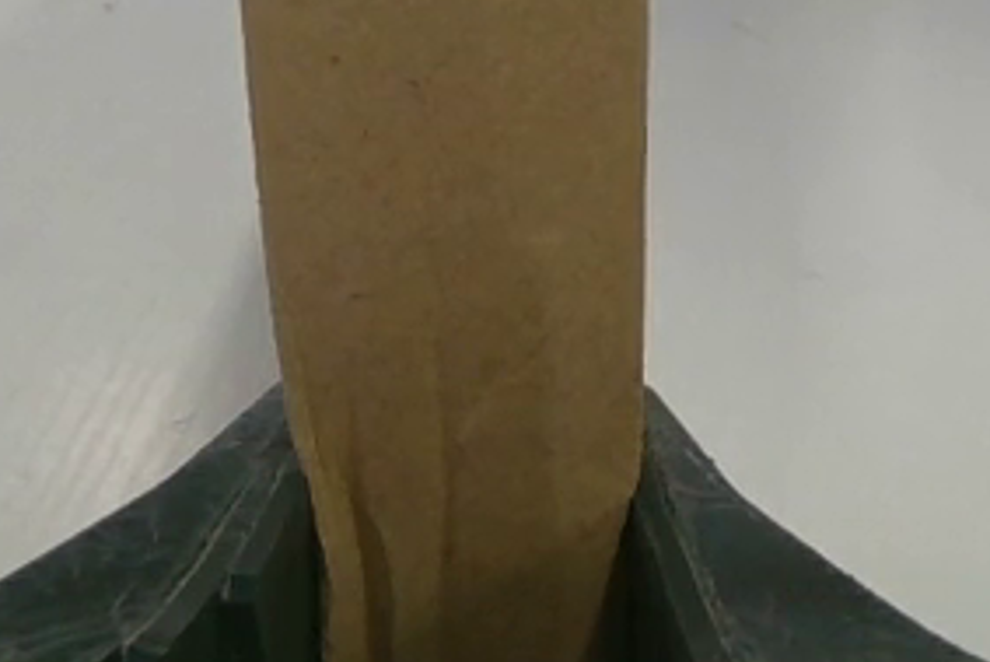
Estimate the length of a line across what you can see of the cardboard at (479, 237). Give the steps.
Physical size: about 2.9 cm
Edge pixels: (262, 239), (640, 236)
Apparent size = sqrt((640 - 262)^2 + (239 - 236)^2) = 378 px
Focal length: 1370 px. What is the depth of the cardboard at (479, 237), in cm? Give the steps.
Depth = focal length * physical size / apparent size = 1370 * 2.9 / 378 = 10.5 cm
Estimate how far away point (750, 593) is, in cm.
8.7
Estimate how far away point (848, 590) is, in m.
0.089
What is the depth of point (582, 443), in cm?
11.0
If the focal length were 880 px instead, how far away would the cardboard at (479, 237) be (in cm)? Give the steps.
Depth = focal length * physical size / apparent size = 880 * 2.9 / 378 = 6.8 cm
